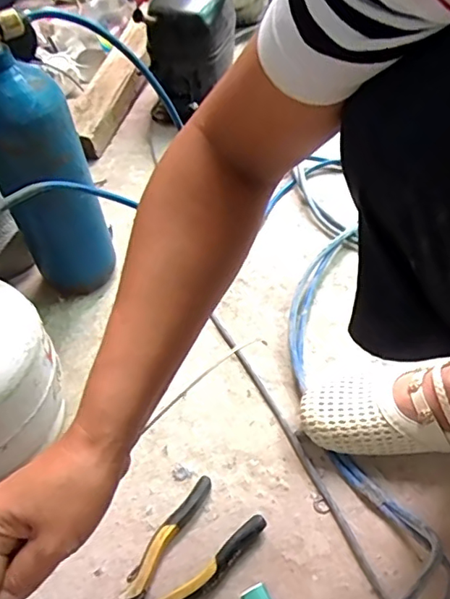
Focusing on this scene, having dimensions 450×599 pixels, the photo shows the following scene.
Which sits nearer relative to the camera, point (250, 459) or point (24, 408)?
point (24, 408)

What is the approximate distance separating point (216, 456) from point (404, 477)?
0.660ft

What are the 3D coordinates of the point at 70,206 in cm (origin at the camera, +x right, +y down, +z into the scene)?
(-19.3, -11.5, 70.4)

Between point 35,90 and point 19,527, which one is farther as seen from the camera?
point 35,90

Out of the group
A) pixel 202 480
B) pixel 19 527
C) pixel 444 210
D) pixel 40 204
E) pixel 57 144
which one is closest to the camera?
pixel 444 210

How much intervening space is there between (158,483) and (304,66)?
43.3 cm

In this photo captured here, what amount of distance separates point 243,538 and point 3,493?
0.254 meters

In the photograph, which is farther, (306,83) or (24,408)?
(24,408)

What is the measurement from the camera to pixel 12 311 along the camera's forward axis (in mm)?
537

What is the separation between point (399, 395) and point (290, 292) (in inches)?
9.59

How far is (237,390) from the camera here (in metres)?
0.633

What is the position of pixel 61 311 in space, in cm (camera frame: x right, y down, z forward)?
(-21.9, 1.9, 74.2)

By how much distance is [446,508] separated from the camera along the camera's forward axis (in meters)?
0.523

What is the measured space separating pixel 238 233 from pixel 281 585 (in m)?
0.337

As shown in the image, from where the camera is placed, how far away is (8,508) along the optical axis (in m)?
0.321

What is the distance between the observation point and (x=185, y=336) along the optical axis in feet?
1.175

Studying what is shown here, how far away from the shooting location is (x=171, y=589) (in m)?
0.477

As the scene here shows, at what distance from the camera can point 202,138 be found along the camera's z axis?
1.149 feet

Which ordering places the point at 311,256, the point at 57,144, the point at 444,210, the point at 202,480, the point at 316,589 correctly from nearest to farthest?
the point at 444,210, the point at 316,589, the point at 202,480, the point at 57,144, the point at 311,256

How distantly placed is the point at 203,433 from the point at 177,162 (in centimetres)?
33.4

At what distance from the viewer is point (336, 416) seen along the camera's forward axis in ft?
1.807

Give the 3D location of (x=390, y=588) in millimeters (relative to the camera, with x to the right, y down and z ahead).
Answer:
(154, 270, 476)

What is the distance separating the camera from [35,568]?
0.316m
